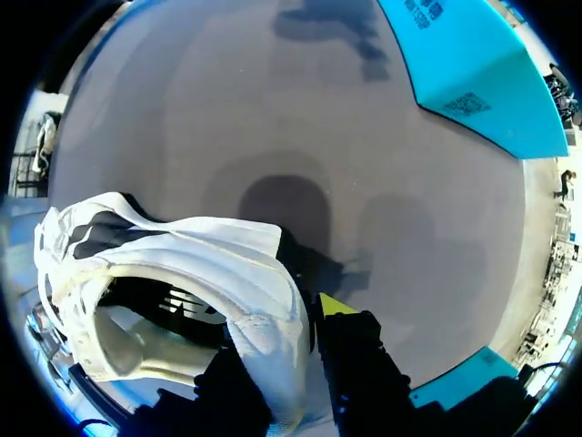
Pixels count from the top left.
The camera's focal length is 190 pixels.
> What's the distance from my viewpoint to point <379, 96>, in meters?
0.137 m
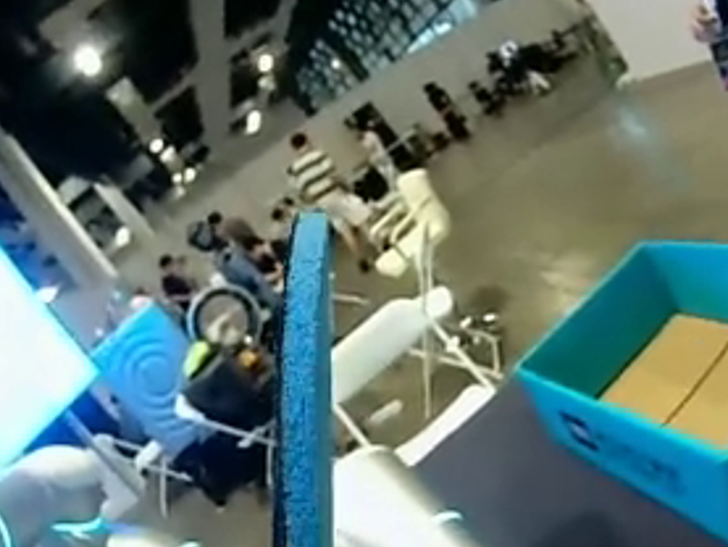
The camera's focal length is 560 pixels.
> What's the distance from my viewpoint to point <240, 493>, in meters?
3.234 m
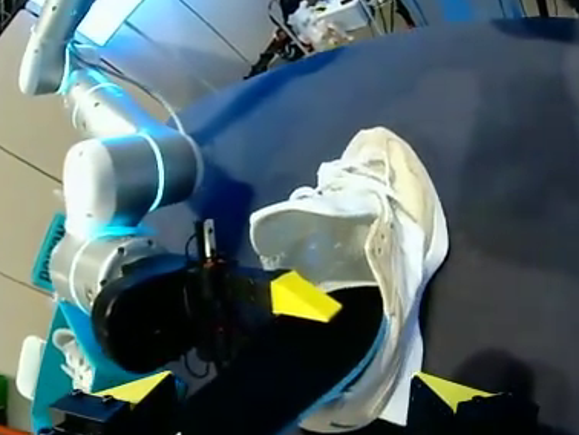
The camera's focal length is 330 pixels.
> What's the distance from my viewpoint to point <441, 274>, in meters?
0.264 m
